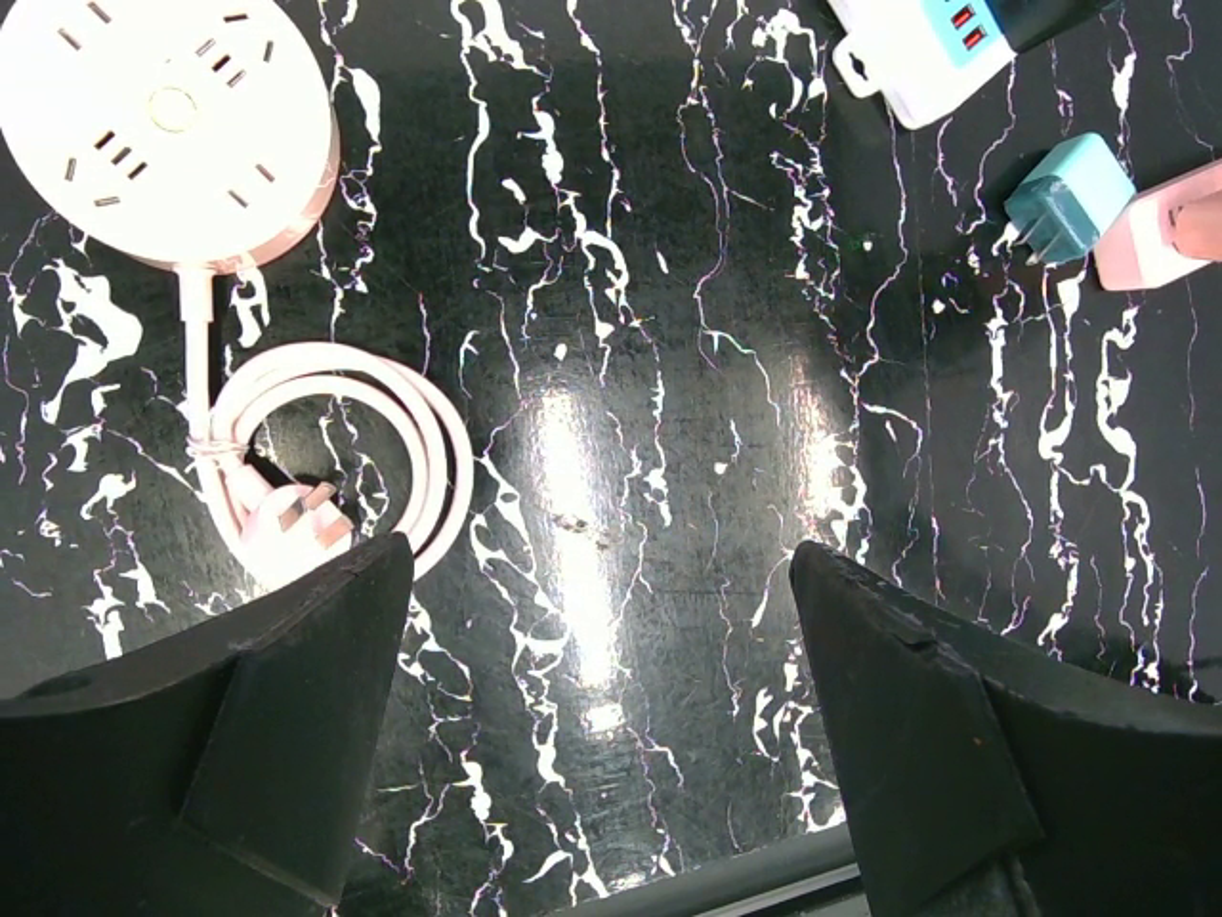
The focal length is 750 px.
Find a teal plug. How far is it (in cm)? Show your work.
Pixel: (1062, 209)
Edges: (1034, 170), (1101, 236)
Size in pixels = √((1101 − 1034)² + (236 − 170)²) = 94 px
Actual size ≈ 4.4 cm
Depth = focal length × actual size / size in pixels = 750 × 4.4 / 94 = 35.1 cm
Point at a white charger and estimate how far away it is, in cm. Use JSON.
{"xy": [172, 123], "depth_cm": 24.5}
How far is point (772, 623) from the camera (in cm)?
35.9
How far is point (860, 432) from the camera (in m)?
0.36
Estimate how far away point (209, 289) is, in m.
0.27
